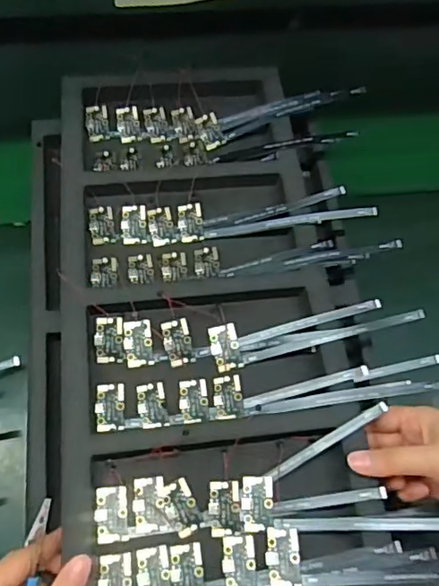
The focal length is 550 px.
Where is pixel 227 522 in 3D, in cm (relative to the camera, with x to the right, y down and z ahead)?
(0.5, 16.3, 40.1)

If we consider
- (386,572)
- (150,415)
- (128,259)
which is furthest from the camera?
(128,259)

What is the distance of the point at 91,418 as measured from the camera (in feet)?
1.39

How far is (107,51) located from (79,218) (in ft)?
1.75

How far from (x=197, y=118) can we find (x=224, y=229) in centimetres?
13.2

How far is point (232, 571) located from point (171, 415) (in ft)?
0.38

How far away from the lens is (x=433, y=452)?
15.80 inches

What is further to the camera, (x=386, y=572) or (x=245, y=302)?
(x=245, y=302)

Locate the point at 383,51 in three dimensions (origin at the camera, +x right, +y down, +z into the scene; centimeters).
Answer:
(26.7, -39.5, 88.9)

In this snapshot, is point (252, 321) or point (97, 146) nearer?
point (252, 321)

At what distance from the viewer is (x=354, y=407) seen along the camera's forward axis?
1.384 feet

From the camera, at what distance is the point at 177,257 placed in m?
0.49

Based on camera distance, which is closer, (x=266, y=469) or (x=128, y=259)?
(x=266, y=469)

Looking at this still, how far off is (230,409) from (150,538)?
4.21 inches

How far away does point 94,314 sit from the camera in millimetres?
446

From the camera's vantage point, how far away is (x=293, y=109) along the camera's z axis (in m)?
0.54

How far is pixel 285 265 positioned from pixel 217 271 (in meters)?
0.06

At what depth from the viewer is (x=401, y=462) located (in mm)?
392

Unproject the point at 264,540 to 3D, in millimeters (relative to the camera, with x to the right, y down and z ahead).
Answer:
(31, 173, 396)

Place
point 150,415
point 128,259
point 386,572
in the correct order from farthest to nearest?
1. point 128,259
2. point 150,415
3. point 386,572

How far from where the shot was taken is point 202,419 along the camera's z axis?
1.413 ft

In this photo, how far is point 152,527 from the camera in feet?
1.31

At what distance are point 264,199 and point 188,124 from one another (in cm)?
10.9
